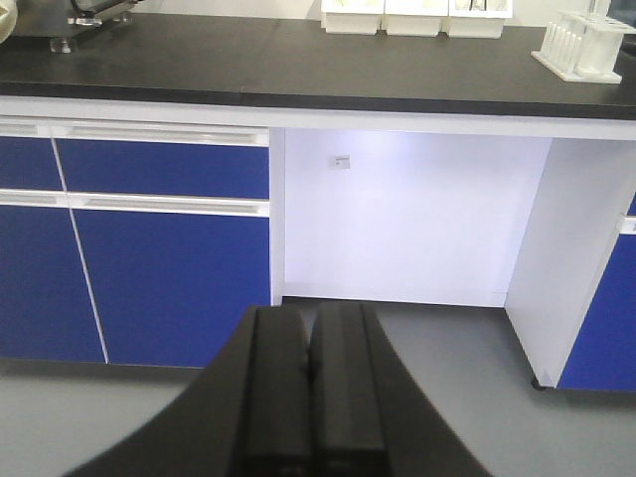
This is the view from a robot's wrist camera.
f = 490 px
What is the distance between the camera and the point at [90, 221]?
The camera is 97.0 cm from the point at [90, 221].
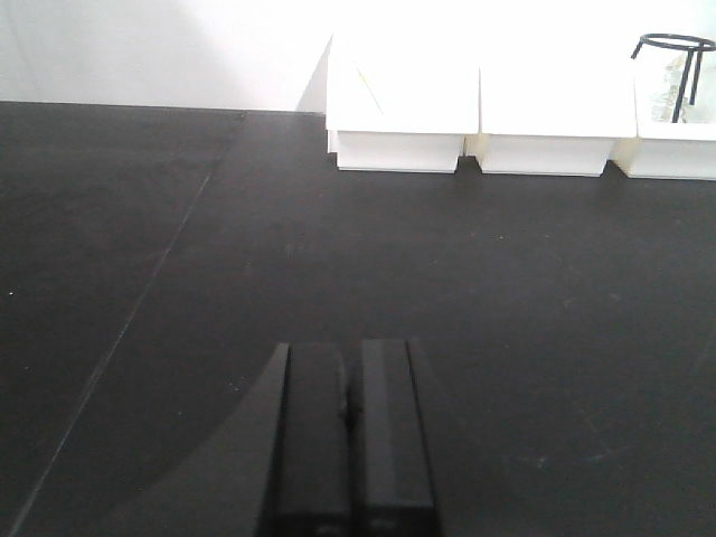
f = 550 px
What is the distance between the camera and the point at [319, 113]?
The camera is 77.7 cm from the point at [319, 113].
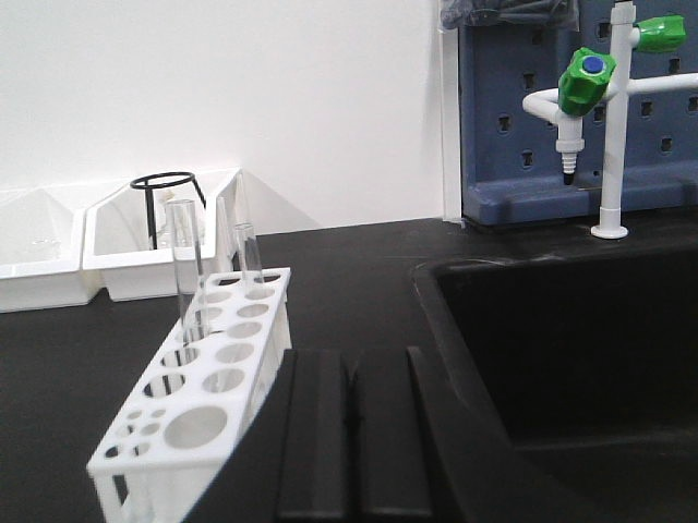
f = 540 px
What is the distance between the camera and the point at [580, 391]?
The camera is 71.2 cm from the point at [580, 391].
